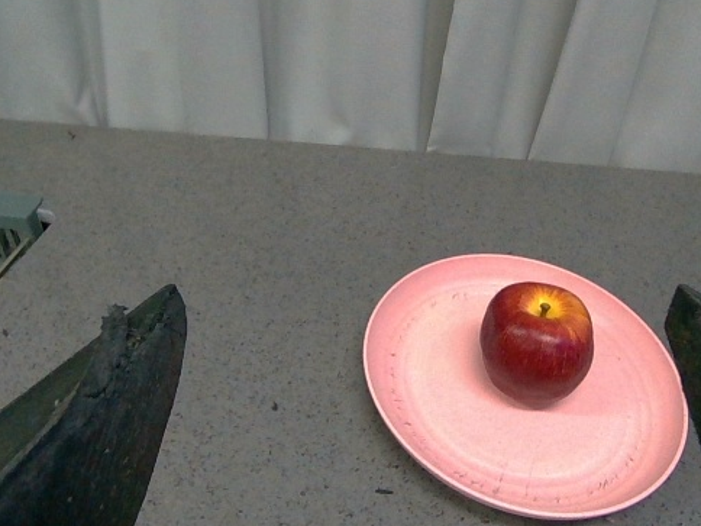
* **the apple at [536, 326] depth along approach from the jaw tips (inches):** 8.2
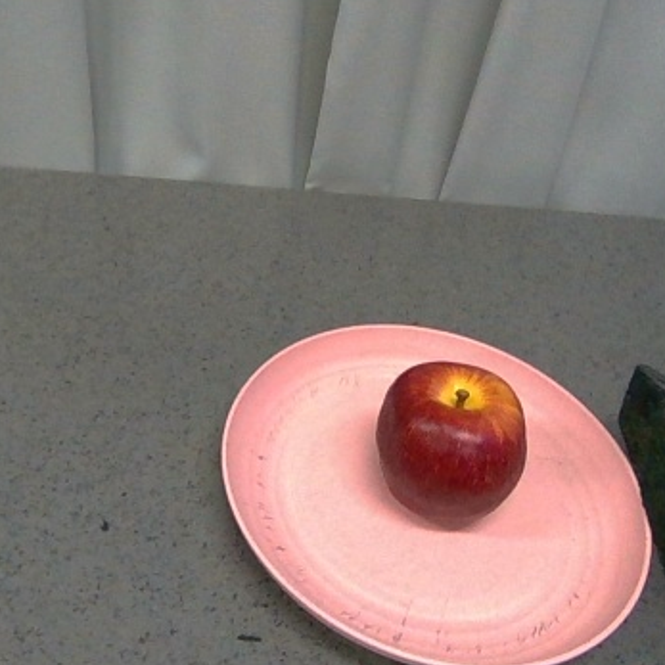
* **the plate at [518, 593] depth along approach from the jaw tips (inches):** 6.5
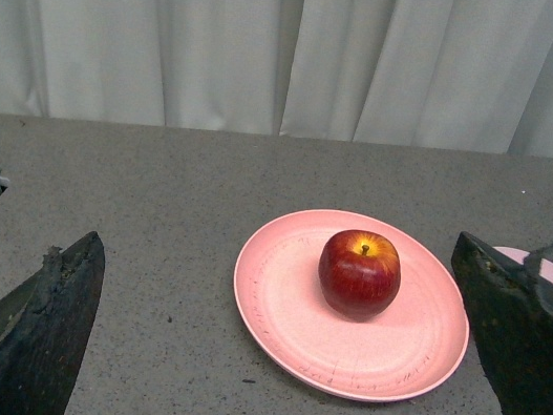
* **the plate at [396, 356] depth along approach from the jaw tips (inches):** 6.5
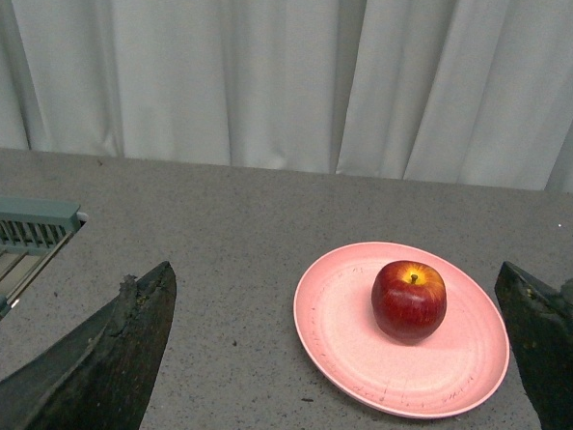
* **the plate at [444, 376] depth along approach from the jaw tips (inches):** 6.6
